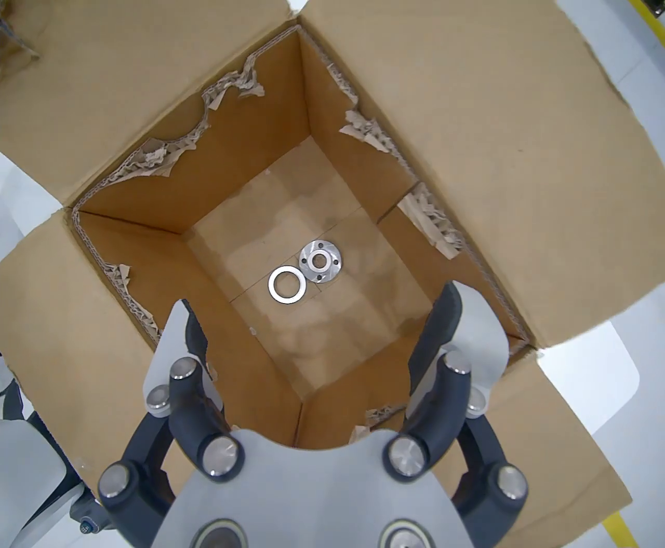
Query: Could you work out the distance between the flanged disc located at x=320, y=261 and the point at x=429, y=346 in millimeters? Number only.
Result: 249
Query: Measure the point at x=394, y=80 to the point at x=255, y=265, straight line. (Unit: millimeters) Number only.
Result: 255
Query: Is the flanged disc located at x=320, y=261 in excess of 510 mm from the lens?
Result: no
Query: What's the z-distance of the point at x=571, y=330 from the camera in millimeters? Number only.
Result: 179
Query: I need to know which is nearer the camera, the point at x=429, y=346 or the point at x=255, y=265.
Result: point at x=429, y=346
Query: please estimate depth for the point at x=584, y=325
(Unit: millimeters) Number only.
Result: 177
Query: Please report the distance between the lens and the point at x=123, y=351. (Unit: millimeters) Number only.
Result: 183
